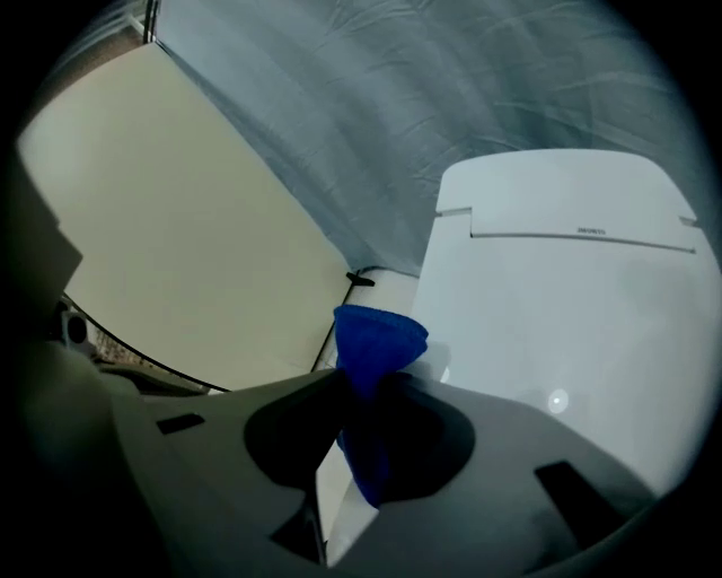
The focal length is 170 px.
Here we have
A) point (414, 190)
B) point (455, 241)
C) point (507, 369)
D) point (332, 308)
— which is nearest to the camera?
point (507, 369)

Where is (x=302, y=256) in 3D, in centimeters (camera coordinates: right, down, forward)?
(-28.0, -13.1, 76.7)

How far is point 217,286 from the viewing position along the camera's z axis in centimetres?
50.4

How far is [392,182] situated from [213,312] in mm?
747

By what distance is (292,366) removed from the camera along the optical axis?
72.4cm

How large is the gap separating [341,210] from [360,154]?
294 millimetres

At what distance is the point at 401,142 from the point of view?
349 mm

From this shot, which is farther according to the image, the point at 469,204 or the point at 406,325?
the point at 469,204

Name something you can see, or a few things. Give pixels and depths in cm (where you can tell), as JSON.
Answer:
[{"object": "lid", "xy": [565, 304]}, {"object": "bunched cloth", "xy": [380, 336], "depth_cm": 10.4}]

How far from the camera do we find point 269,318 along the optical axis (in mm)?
652

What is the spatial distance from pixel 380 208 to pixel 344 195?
0.157 m

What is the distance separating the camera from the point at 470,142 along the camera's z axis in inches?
10.66

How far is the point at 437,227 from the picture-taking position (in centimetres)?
20.5

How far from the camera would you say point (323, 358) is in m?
0.814

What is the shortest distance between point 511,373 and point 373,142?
0.537 m

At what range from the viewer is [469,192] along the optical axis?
0.198m

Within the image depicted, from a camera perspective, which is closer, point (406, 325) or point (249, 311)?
point (406, 325)

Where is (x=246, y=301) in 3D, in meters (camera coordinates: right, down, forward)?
(-0.450, 0.067, 0.584)
